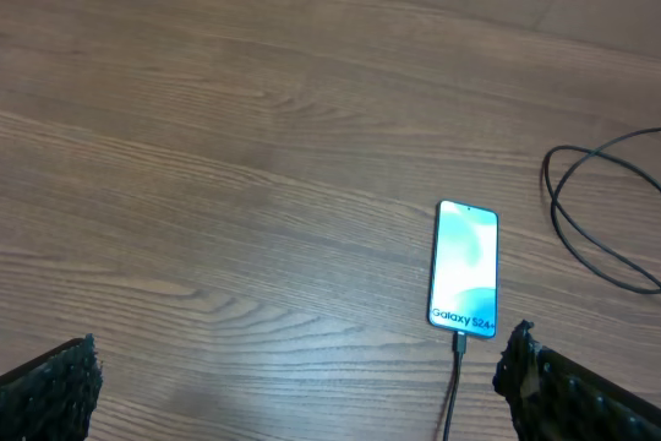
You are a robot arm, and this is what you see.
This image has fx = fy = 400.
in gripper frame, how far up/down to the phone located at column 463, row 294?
It's 20.0 cm down.
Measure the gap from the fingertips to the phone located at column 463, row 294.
Something like 40.9 cm.
